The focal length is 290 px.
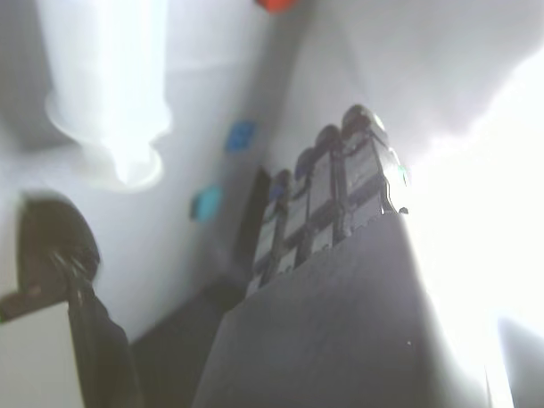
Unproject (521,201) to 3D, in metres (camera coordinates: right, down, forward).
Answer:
(0.307, -0.004, 0.339)

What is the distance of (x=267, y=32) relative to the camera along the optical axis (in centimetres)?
33.7

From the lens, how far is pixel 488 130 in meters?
0.33

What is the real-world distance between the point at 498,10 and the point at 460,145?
14.2 cm

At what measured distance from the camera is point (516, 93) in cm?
30.1

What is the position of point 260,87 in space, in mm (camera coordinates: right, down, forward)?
(-14, -149, 381)

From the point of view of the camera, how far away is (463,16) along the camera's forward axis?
0.990 ft

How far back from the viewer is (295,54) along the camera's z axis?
0.39m

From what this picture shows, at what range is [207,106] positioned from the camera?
335 millimetres

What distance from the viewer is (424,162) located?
0.38 meters

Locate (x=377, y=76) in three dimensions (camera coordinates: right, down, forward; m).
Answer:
(0.133, -0.160, 0.364)

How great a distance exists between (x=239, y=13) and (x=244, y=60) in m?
0.05

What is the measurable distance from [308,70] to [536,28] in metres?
0.25

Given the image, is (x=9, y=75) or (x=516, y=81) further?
(x=516, y=81)

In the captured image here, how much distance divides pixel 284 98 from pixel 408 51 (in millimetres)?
170

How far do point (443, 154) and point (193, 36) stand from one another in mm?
318

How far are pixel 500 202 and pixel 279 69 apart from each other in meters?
0.33

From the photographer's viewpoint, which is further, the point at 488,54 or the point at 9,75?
the point at 488,54

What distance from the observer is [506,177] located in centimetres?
33.7

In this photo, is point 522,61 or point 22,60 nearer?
point 22,60

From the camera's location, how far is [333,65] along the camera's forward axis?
38.5cm
